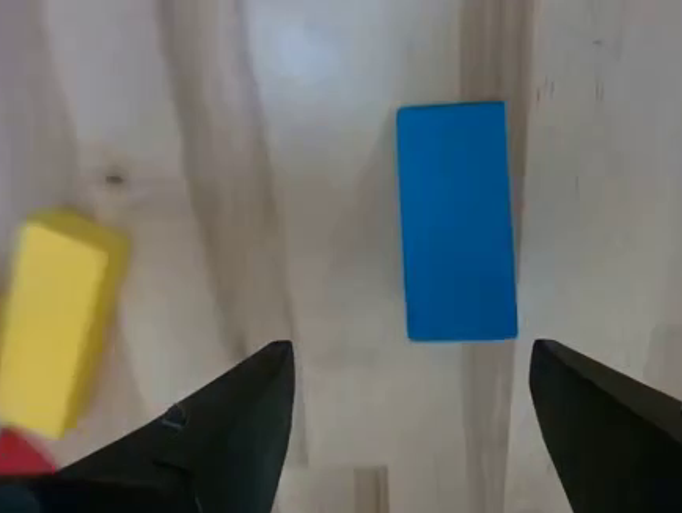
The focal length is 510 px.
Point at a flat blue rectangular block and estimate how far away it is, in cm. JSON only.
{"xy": [456, 221], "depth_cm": 12.7}
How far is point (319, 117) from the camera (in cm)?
13.8
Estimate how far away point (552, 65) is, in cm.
13.2
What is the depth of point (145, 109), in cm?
13.8
